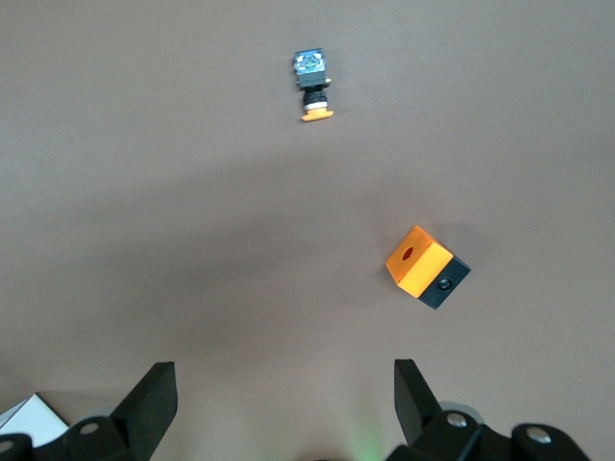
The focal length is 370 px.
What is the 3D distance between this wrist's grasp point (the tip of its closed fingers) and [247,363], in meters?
0.46

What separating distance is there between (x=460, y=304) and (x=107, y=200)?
0.53 m

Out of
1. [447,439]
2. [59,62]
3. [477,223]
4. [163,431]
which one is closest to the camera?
[447,439]

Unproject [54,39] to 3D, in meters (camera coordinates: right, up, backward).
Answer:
(-0.303, 0.228, -0.436)

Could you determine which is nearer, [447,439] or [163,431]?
[447,439]

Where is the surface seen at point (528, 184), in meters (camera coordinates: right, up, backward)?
(0.301, 0.065, -0.509)

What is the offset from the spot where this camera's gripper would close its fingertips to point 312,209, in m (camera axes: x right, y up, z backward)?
(0.015, 0.090, -0.348)

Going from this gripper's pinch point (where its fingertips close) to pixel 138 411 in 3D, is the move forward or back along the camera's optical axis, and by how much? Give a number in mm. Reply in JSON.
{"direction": "back", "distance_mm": 48}

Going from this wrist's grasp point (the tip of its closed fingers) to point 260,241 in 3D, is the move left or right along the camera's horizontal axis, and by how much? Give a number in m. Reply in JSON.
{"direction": "left", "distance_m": 0.058}

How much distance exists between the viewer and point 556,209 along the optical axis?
1.712 ft

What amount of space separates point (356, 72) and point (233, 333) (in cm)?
41.0

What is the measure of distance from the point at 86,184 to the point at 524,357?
0.71 meters

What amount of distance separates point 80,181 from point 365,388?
0.53 metres

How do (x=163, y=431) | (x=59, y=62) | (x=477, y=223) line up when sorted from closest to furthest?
(x=163, y=431) → (x=59, y=62) → (x=477, y=223)

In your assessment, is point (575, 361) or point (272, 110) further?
point (575, 361)

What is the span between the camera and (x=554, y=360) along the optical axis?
1.981 feet

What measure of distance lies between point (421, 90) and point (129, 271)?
0.47 metres

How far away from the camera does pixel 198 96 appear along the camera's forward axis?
0.46m

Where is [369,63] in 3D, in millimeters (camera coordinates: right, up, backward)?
(73, 207, -455)

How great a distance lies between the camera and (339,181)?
0.50 m

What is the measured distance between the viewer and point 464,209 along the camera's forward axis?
51.8 centimetres

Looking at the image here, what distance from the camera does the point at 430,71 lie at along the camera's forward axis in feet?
1.51

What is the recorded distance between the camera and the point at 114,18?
1.415 feet

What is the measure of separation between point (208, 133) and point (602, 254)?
1.933 feet

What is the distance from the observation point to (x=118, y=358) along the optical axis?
0.58 m

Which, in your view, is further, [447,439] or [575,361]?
[575,361]

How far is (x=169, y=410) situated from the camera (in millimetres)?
142
